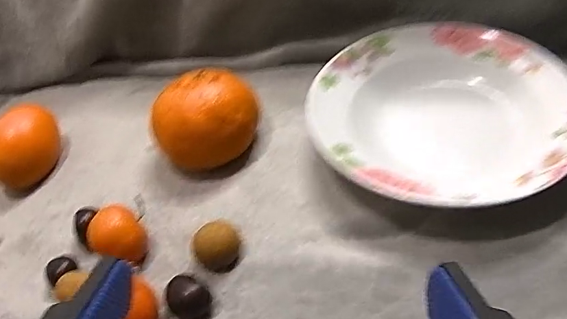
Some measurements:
[request] how wide the small orange at (206, 115) is, in mm? Number only.
[reply] 69
[request] Find the depth of the plate. (Unit: mm) Number only.
[reply] 268
[request] camera to the small orange at (206, 115) distance pls
(Unit: mm) Number only.
[reply] 250
